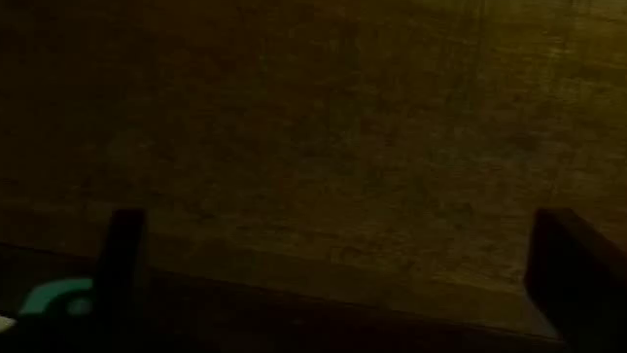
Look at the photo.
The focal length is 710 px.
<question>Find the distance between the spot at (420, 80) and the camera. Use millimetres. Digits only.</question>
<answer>500</answer>
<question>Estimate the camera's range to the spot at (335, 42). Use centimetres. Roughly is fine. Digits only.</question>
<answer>48</answer>
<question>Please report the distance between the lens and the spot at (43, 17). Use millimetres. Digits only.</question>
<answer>467</answer>
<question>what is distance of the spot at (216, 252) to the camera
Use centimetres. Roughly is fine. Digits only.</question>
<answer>57</answer>
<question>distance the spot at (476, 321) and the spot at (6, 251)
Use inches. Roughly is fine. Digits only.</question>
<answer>15</answer>
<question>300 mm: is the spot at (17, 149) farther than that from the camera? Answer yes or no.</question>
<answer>yes</answer>
